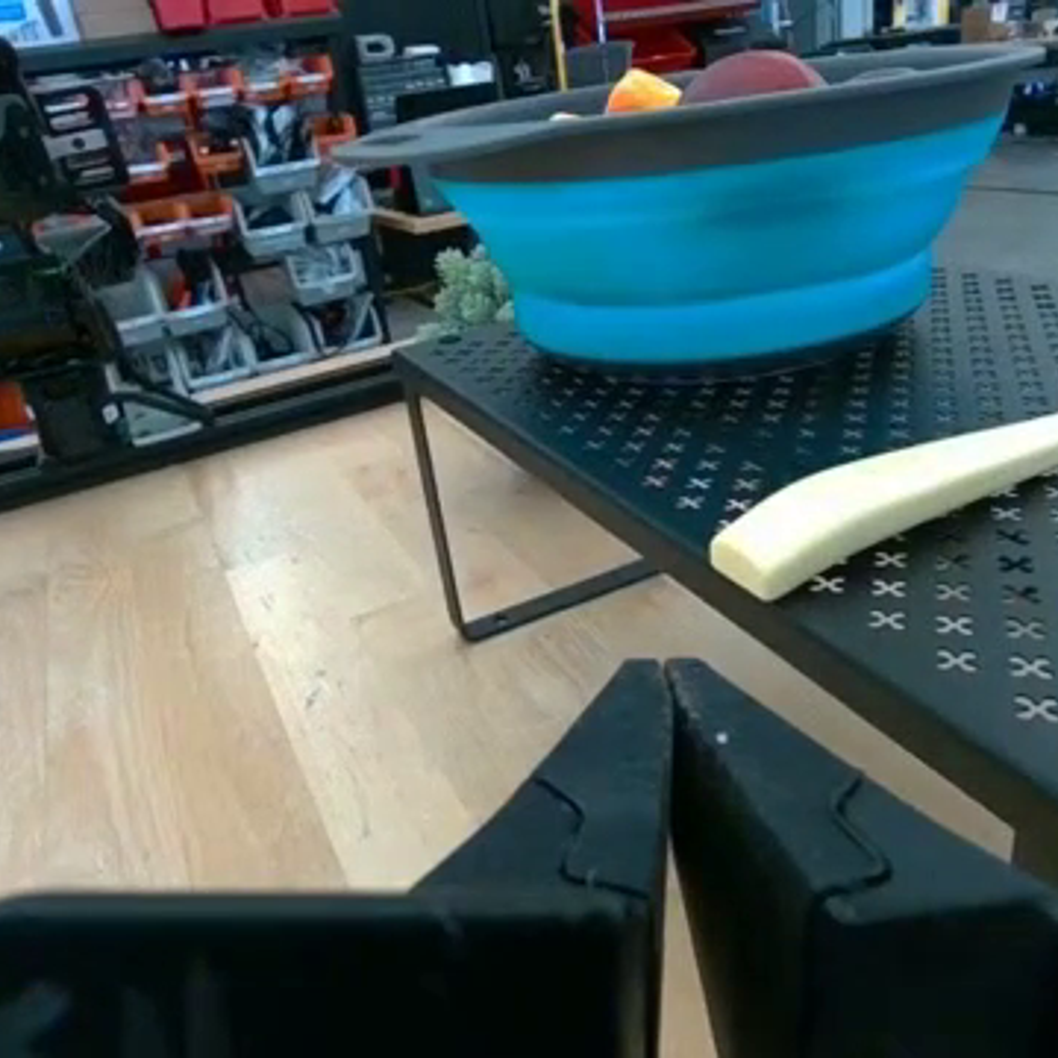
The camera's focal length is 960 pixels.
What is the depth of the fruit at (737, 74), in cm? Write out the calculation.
Actual size ≈ 2.9 cm
Edge pixels: (694, 81), (808, 65)
Size in the image = √((808 − 694)² + (81 − 65)²) = 115 px
Depth = focal length × actual size ÷ size in the image = 960 × 2.9 ÷ 115 = 24.2 cm
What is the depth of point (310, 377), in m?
0.81
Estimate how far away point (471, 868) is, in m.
0.06
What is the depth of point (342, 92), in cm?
228.9
